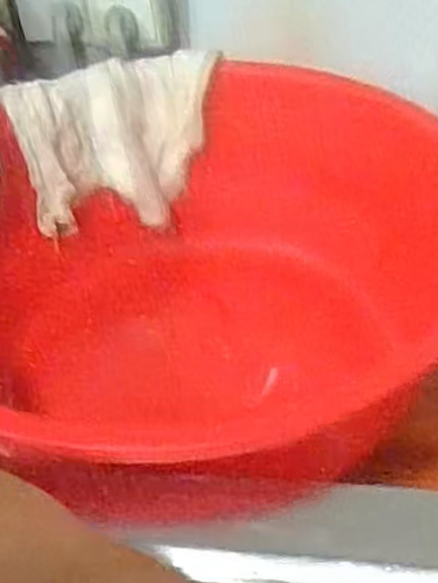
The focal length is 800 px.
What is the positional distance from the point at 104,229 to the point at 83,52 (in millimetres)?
174

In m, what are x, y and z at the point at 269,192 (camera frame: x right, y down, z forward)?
(0.048, -0.089, 0.760)

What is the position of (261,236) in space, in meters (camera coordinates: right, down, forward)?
(0.041, -0.051, 0.779)

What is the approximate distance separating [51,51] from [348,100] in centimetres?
29.7

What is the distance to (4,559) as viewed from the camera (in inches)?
11.60

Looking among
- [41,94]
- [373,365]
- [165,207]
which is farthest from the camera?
[373,365]

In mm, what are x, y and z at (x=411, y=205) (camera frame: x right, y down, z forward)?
(178, -78, 745)

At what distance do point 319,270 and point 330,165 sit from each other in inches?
4.26

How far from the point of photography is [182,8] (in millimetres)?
724

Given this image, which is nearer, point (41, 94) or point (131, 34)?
point (41, 94)

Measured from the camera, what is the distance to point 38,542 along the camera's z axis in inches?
11.87

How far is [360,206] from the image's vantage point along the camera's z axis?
0.76 m

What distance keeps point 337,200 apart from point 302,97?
0.11 meters

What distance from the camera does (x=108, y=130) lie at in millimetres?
711

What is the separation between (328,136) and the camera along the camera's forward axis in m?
0.72

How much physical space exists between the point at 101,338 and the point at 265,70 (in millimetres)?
285

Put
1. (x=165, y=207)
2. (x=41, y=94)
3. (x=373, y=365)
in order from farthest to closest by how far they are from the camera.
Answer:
(x=373, y=365) → (x=165, y=207) → (x=41, y=94)

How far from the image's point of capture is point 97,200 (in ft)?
2.43

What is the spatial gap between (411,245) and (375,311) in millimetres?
80

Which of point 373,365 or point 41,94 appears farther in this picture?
point 373,365

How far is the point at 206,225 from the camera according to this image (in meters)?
0.77

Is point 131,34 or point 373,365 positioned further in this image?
point 373,365

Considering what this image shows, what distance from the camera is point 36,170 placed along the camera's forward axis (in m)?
0.71
